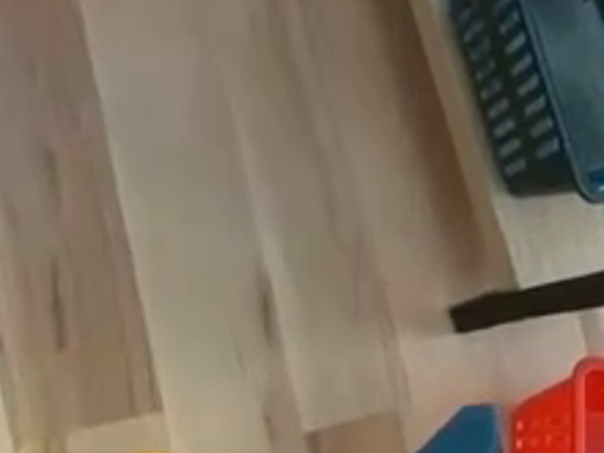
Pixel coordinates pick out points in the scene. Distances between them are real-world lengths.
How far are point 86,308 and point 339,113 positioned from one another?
11.8 cm

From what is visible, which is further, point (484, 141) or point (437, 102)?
point (437, 102)

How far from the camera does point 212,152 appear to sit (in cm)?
32.3

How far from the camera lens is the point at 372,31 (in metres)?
0.363

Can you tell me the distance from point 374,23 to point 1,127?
146 millimetres

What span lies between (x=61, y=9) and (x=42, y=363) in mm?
114

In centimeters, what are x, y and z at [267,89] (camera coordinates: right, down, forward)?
(-1.0, -4.9, 33.8)

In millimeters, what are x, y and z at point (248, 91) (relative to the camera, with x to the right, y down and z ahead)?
(-17, -48, 334)

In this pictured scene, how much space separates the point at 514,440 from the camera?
13.36 inches

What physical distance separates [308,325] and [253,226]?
0.130 feet

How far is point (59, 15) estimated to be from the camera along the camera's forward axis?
0.313 metres

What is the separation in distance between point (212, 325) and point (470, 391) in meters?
0.105

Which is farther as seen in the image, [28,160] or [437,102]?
[437,102]

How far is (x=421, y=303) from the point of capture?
0.343m

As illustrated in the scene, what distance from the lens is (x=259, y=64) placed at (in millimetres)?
339

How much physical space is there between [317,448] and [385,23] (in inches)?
6.73

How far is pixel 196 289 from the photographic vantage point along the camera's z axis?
12.17 inches

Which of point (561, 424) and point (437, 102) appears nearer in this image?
point (561, 424)

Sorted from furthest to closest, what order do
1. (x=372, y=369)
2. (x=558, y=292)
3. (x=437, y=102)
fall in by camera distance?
1. (x=437, y=102)
2. (x=372, y=369)
3. (x=558, y=292)

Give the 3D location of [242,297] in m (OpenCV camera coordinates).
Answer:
(-0.018, 0.025, 0.315)

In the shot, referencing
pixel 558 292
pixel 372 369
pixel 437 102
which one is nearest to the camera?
pixel 558 292

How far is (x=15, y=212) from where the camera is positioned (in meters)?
0.292

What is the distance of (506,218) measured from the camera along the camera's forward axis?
305mm
